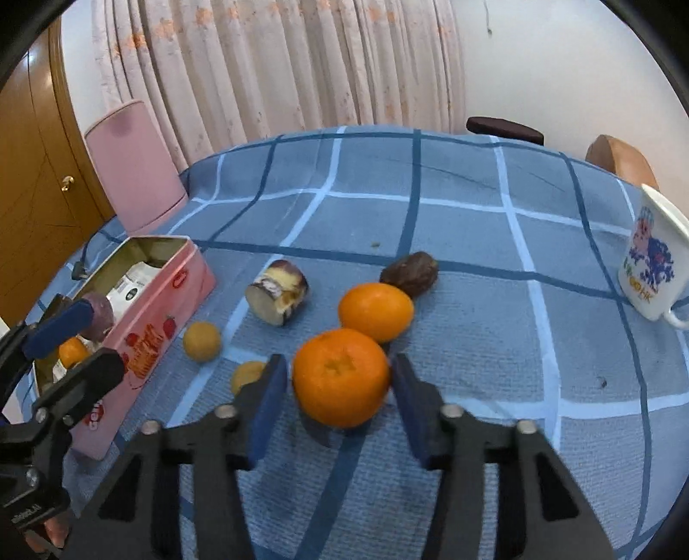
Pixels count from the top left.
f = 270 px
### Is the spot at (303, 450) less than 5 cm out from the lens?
No.

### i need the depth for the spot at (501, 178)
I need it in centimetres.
It's roughly 23.8 cm from the lens.

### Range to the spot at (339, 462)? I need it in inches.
Roughly 4.3 in from the viewpoint.

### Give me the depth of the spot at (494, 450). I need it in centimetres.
I'd say 6.0 cm.

